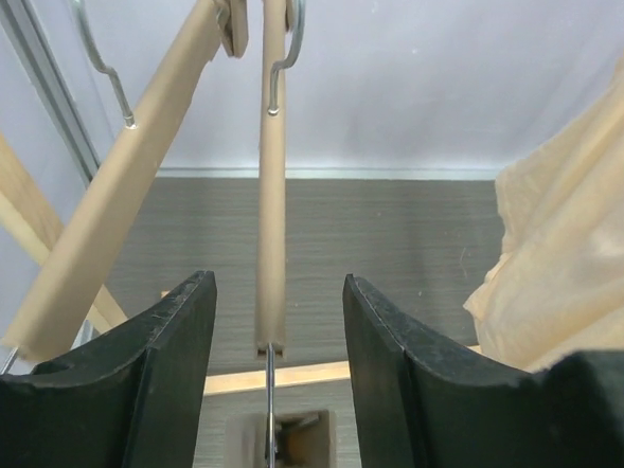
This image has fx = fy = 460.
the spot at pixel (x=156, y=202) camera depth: 73 centimetres
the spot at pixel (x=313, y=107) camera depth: 68 centimetres
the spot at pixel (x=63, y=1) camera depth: 52 centimetres
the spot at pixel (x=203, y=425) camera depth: 57 centimetres
